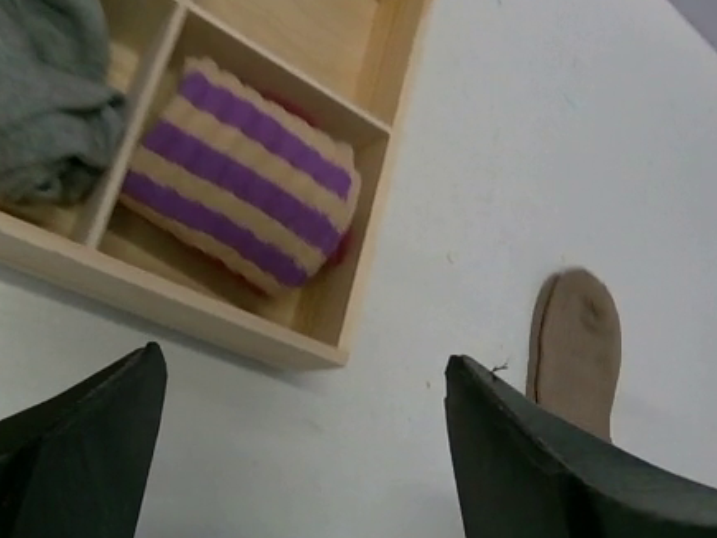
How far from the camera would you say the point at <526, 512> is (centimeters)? 8.5
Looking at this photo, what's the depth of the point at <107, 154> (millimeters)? 232
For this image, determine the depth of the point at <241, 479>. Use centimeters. 28.5
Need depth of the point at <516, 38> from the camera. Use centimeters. 45.2
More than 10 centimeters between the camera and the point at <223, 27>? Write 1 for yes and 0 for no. 1
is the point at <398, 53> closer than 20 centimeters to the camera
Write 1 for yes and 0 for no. 0
